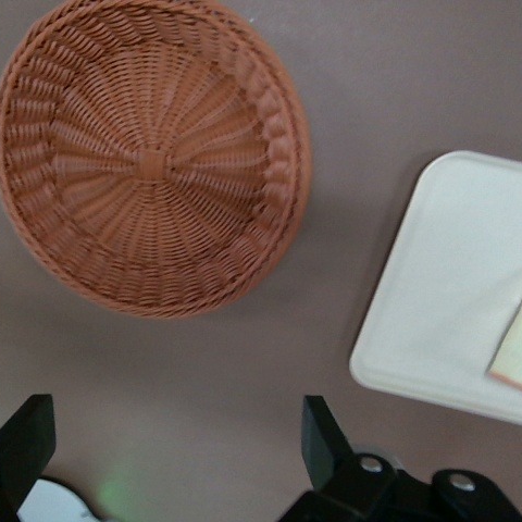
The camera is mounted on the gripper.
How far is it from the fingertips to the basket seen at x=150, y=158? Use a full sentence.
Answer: The basket seen at x=150, y=158 sits 304 millimetres from the gripper's fingertips.
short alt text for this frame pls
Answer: Wrist-camera view of tabletop containers
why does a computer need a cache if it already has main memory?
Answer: A cache keeps frequently used data in faster storage so the CPU spends less time waiting on main memory.
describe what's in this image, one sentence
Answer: A round woven basket and a white tray with a pale item at its edge sit on a grey-brown surface, with black gripper parts along the bottom.
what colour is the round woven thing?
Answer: Orange-brown
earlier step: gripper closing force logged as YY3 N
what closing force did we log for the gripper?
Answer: YY3 N
